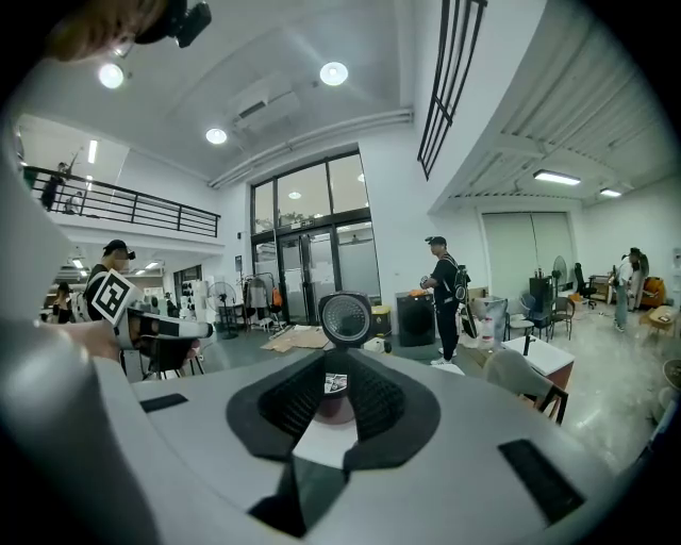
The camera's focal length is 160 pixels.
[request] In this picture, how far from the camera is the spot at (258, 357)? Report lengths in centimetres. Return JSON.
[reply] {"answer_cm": 245.8}
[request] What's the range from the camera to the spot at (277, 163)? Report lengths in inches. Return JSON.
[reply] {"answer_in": 152.6}
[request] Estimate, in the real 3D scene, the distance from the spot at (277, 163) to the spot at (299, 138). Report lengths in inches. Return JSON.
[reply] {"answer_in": 39.2}
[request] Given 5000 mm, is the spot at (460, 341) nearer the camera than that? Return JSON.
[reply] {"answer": true}
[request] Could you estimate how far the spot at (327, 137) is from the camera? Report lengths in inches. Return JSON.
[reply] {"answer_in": 131.3}
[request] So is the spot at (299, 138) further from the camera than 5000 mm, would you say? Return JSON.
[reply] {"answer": false}
